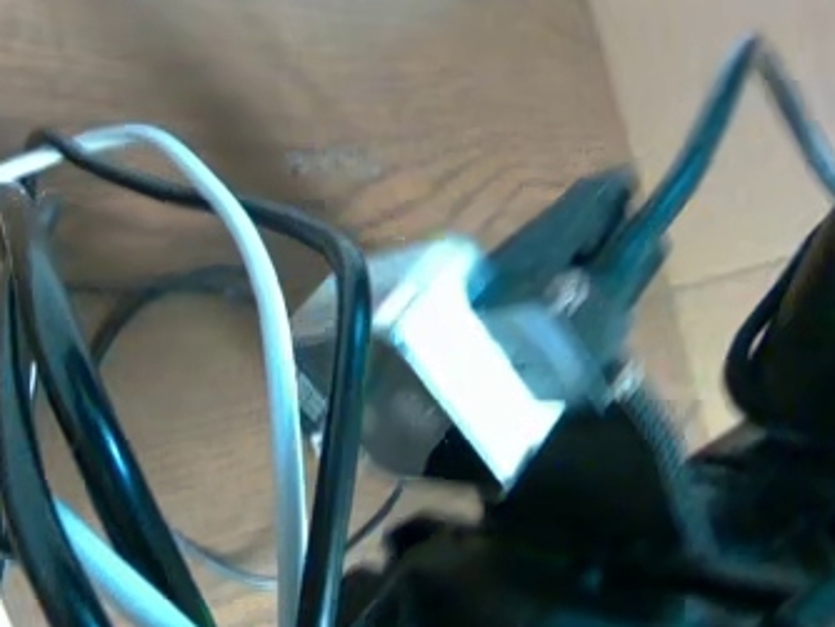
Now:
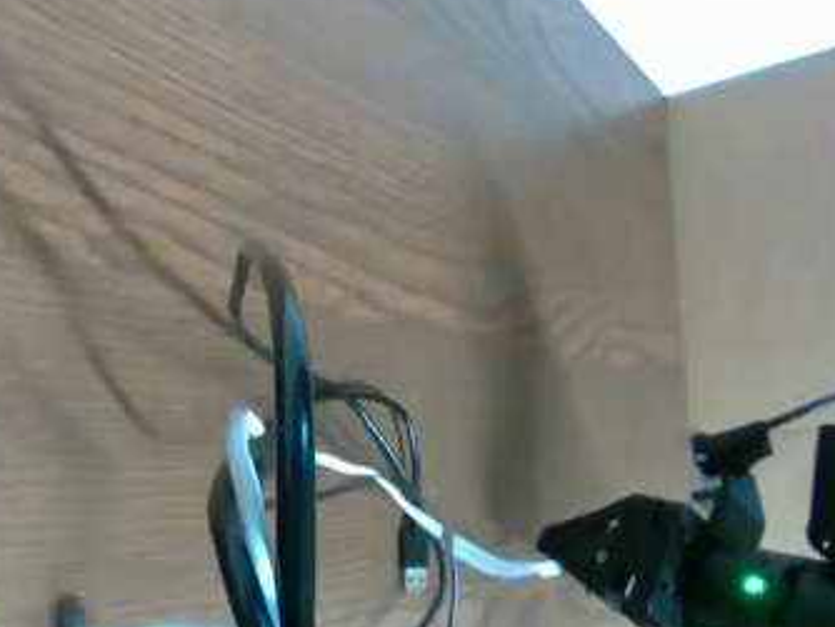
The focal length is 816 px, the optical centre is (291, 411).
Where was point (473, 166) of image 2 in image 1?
[277, 30]
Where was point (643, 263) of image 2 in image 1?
[569, 107]
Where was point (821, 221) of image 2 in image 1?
[773, 6]
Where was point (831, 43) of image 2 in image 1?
out of view
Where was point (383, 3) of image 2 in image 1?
out of view
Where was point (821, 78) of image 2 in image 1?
out of view
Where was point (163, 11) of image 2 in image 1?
out of view
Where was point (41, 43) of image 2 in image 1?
out of view
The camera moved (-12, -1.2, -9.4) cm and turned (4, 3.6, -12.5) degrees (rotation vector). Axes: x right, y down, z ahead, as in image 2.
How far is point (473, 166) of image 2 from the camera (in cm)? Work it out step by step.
Match in image 1: (277, 30)
Lens distortion: small
Without the rotation = (277, 30) rotated by (-4, -3.6, 12.5) degrees = (302, 97)
Shift in x = 302 - 473 = -171 px
Pixels from centre = 302 - 291 = 11 px
Depth = (focal length * move right - pixels from centre * move ahead) / shift = (816 * (-12) - 11 * (-9.4)) / (-171) = (-9792 - (-103.4)) / (-171) = -9688.6 / (-171) = 56.7 cm
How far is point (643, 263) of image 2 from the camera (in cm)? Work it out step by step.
Match in image 1: (569, 107)
Lens distortion: small
Without the rotation = (569, 107) rotated by (-4, -3.6, 12.5) degrees = (559, 234)
Shift in x = 559 - 643 = -84 px
Pixels from centre = 559 - 291 = 268 px
Depth = (focal length * move right - pixels from centre * move ahead) / shift = (816 * (-12) - 268 * (-9.4)) / (-84) = (-9792 - (-2519.2)) / (-84) = -7272.8 / (-84) = 86.6 cm
